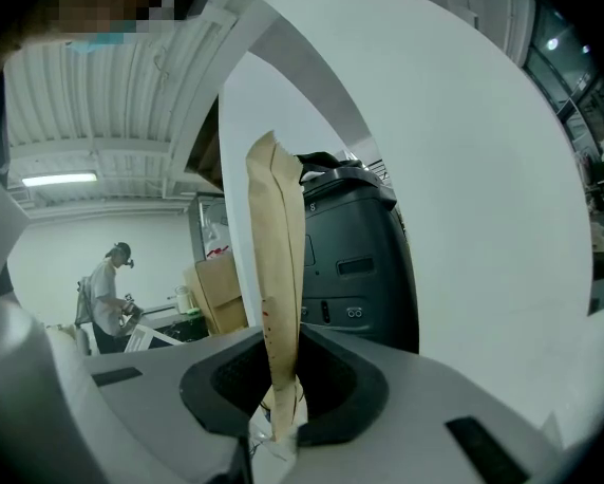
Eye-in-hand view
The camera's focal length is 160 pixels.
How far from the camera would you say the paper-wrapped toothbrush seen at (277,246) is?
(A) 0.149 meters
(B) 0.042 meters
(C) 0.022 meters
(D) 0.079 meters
D
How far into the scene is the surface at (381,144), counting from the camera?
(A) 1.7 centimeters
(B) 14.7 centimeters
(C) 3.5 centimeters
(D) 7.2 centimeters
B
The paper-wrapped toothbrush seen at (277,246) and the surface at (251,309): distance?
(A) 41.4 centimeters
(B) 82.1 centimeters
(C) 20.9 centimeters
B
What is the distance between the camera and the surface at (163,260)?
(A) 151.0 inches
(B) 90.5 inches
B
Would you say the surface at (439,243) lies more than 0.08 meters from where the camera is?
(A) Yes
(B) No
A
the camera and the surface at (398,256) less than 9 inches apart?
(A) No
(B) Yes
A
